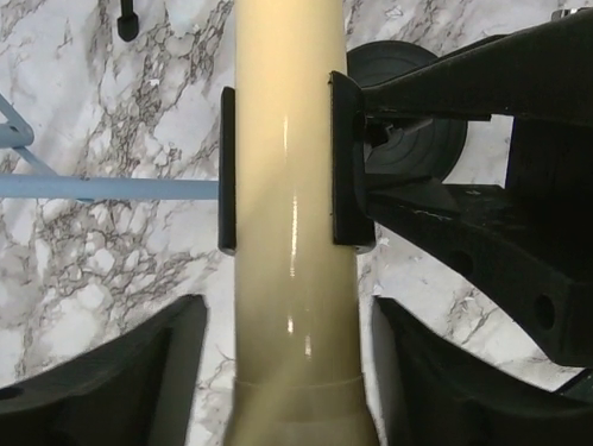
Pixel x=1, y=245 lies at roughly 472 millimeters from the camera.
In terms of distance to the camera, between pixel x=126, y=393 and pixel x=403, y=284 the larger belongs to pixel x=403, y=284.
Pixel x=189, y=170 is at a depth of 391 millimeters.
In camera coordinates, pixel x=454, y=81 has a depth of 122 millimeters.
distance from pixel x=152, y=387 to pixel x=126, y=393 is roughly 14 millimeters
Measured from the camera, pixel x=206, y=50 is 362 millimeters away.
